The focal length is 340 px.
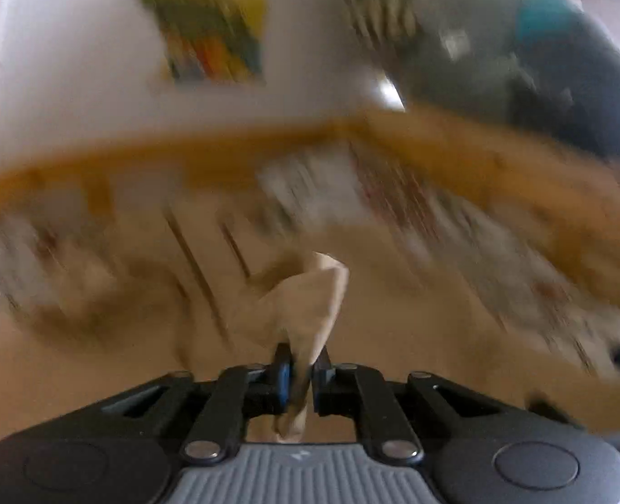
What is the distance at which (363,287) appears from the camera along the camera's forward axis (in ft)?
1.31

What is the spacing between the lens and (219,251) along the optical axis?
0.38m

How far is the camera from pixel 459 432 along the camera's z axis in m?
0.06

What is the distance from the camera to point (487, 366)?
0.28 m

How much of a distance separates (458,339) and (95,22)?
72.4cm

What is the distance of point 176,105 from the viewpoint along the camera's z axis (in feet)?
1.81

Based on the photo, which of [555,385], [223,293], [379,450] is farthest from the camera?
[223,293]

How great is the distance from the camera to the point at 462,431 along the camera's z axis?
60 mm

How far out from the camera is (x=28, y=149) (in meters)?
0.41

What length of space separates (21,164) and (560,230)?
2.770 feet

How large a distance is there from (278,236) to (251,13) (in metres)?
0.48

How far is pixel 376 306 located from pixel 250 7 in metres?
0.61

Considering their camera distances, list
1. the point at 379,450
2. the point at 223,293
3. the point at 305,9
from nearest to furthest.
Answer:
the point at 379,450 → the point at 223,293 → the point at 305,9

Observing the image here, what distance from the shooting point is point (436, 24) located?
0.41 m

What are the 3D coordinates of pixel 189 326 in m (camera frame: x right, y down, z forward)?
(-0.130, 0.079, 0.340)

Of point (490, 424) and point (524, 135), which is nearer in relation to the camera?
point (490, 424)

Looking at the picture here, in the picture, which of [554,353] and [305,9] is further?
[305,9]

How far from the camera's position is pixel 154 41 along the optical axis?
0.48 metres

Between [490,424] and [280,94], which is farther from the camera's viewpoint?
[280,94]

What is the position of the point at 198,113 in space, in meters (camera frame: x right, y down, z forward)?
(-0.210, -0.266, 0.582)

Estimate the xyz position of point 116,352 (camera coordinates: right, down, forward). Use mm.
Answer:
(-200, 101, 297)

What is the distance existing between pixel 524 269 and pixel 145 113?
0.68 metres

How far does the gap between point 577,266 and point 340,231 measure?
0.37 m
